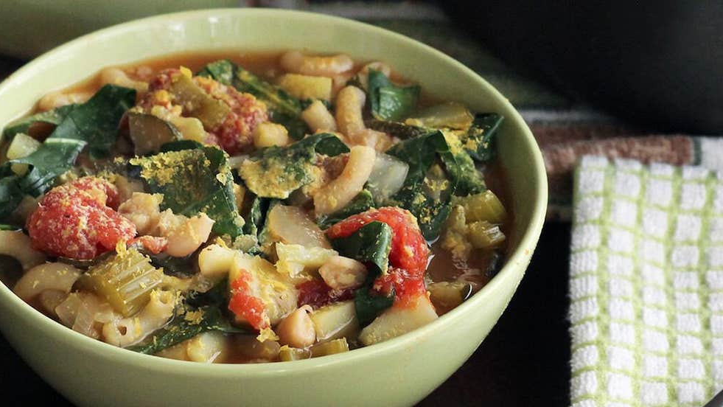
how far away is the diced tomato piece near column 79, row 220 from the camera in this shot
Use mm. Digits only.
415
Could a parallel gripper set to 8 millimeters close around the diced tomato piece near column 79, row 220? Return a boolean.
False
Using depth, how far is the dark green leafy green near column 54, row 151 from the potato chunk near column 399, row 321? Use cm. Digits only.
11
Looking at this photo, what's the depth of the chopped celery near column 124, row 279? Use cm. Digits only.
41
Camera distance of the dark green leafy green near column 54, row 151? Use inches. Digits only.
18
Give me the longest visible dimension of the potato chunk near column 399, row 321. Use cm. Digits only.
2
